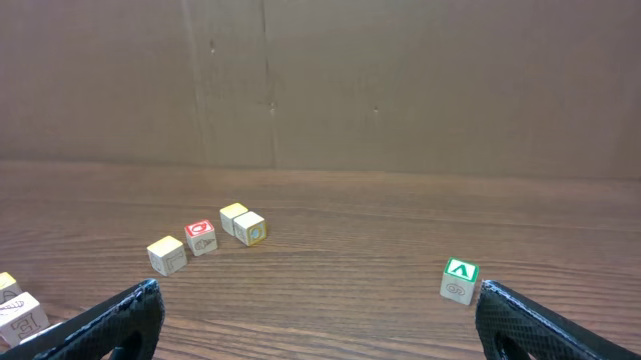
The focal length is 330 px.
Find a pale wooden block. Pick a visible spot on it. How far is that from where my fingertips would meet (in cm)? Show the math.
Where the fingertips would meet: pixel (316, 297), depth ≈ 9.5 cm
Pale wooden block: pixel (167, 256), depth ≈ 36.7 cm
Forward = object depth - fingertip depth = 36.7 - 9.5 = 27.2 cm
Right of the fingertips ≈ -17.0 cm
Down from the fingertips ≈ 5.4 cm
Total distance = sqrt(forward^2 + right^2 + down^2) = sqrt(27.2^2 + (-17.0)^2 + 5.4^2) = 32.5 cm
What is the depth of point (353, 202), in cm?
52.0
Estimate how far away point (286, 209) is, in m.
0.506
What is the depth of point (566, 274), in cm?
35.8
